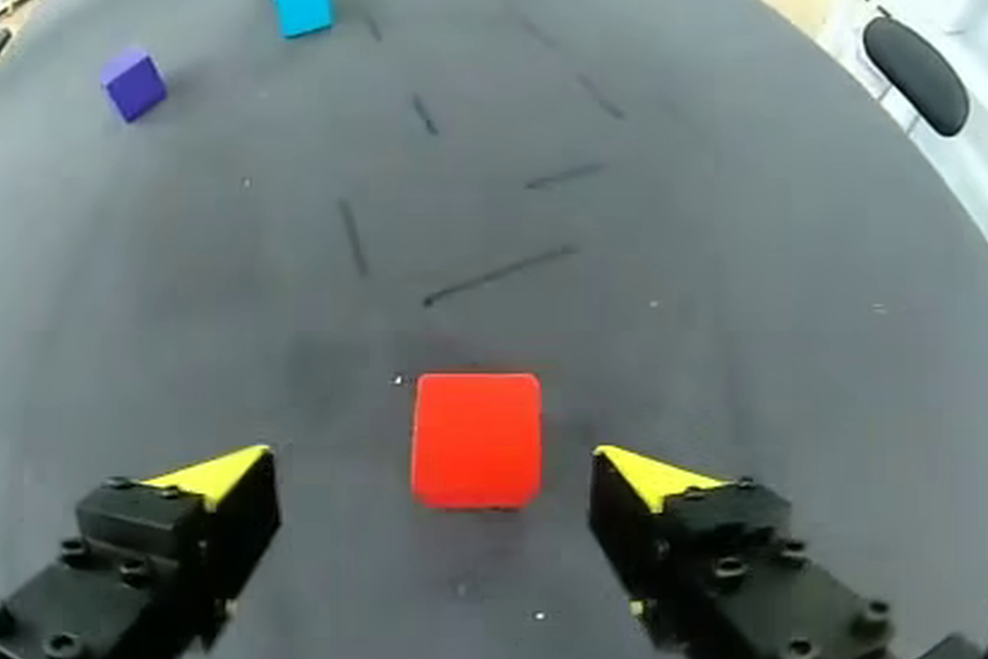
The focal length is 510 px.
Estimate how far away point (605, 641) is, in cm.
10.8
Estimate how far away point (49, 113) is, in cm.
25.8
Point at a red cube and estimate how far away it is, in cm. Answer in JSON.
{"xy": [476, 454], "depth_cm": 11.2}
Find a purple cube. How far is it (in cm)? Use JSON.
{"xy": [135, 87], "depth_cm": 22.8}
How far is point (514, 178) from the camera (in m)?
0.196
